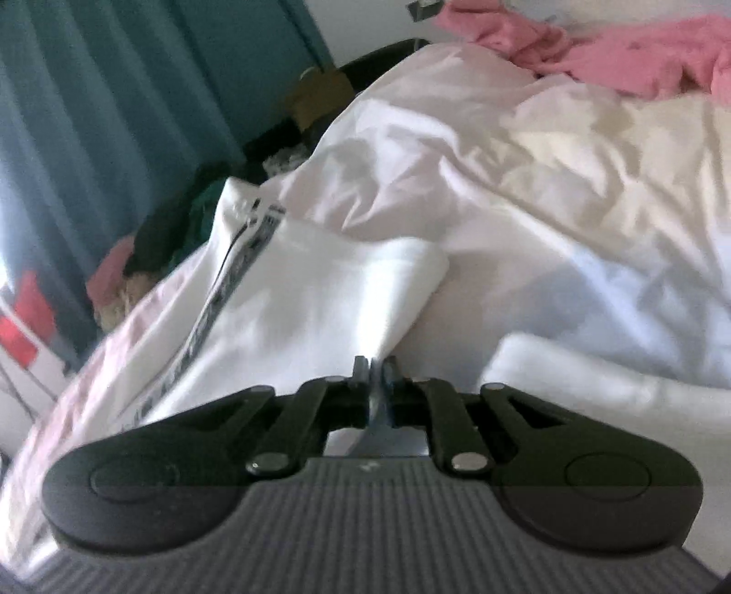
In the real scene, pixel (x=537, y=188) and pixel (x=451, y=192) are separated by 72 mm, point to point.
In the real scene, pixel (x=264, y=395) and pixel (x=324, y=142) are separated by 458 mm, point to point.
In the real scene, pixel (x=292, y=57) and pixel (x=276, y=48) are separated by 101 mm, point to point.
From the camera, pixel (x=451, y=192) is more distant than pixel (x=537, y=188) by 38 mm.
Of pixel (x=324, y=142) and pixel (x=276, y=48), the camera is farther from pixel (x=276, y=48).
